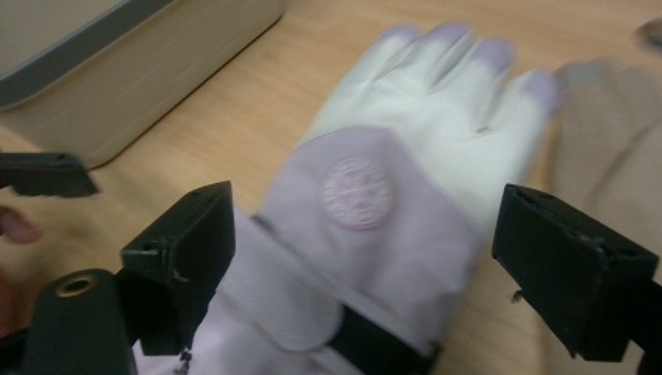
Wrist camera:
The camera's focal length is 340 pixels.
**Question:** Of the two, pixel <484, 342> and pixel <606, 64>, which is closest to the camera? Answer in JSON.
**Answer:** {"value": "pixel <484, 342>"}

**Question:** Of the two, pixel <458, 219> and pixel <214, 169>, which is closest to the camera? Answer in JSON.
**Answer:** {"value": "pixel <458, 219>"}

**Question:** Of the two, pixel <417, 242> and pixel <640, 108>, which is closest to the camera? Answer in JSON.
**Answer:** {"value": "pixel <417, 242>"}

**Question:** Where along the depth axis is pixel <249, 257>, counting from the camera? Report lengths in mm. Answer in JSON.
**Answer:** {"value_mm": 150}

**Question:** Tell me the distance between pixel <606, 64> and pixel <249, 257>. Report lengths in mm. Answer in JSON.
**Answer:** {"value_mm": 267}

